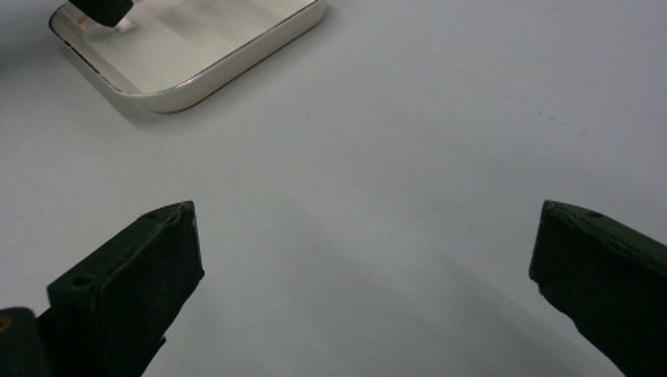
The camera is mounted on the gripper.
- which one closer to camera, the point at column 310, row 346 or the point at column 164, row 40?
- the point at column 310, row 346
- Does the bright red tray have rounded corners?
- The tray does have rounded corners, but it is cream or off-white, not bright red.
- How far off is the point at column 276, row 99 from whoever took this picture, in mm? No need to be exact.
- 184 millimetres
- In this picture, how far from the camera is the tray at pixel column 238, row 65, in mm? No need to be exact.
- 189 millimetres
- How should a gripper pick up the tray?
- Pinch its raised rim firmly and keep it level while lifting so that anything in it doesn't slide out.
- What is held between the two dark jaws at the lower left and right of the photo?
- Nothing
